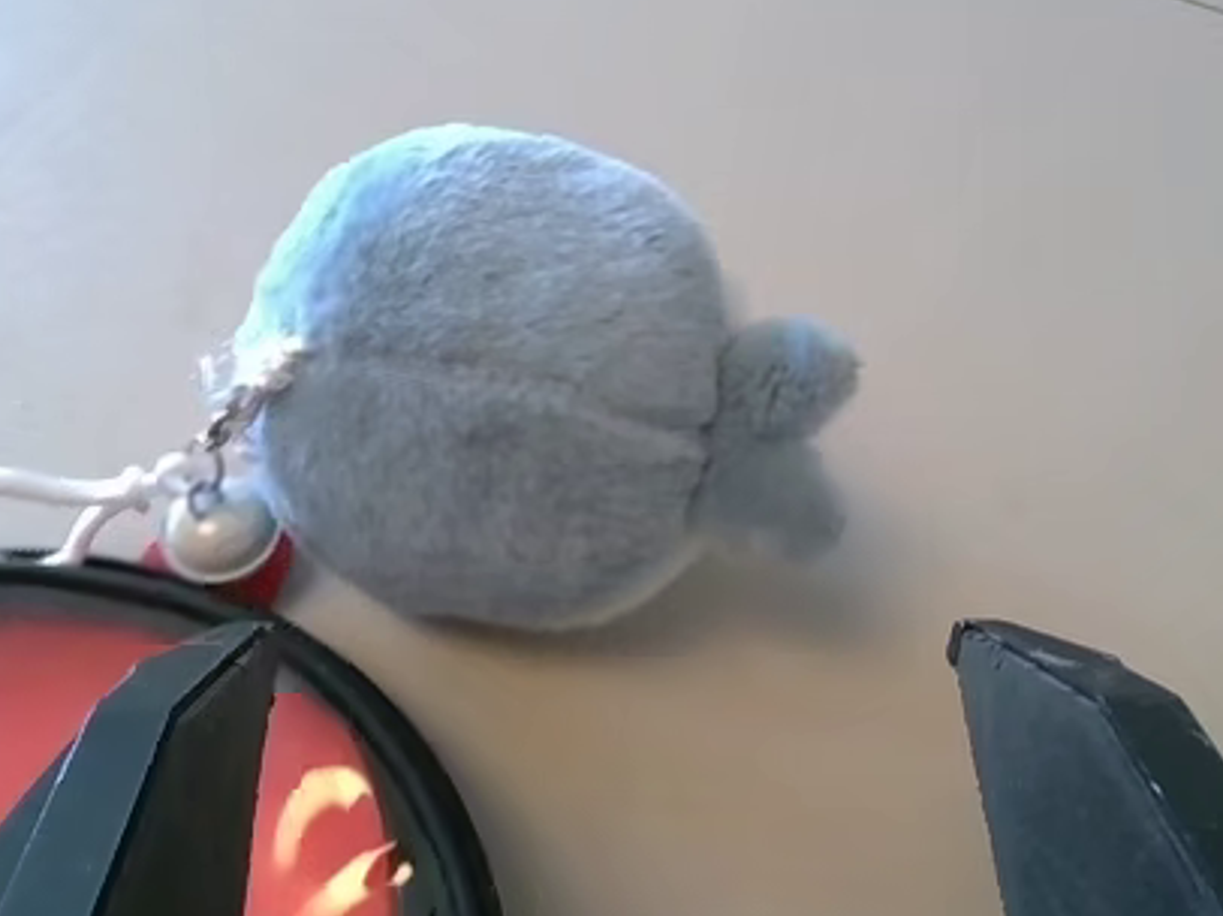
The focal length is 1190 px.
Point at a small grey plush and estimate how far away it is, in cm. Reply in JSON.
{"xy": [498, 417], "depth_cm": 17.0}
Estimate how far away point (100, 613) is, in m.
0.21
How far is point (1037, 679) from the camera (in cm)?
10.3
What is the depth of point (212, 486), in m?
0.22
